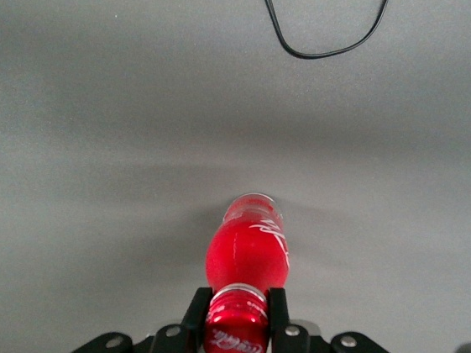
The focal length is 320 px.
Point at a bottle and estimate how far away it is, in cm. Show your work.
Pixel: (248, 250)
Edge pixels: (208, 280), (284, 282)
Apparent span = sqrt((284 - 208)^2 + (282 - 280)^2) = 76 px
True span ≈ 4.0 cm
Depth = focal length * true span / apparent span = 320 * 4.0 / 76 = 16.8 cm
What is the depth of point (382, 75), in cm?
28.2
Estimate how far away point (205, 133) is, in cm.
28.3
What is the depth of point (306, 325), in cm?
31.9
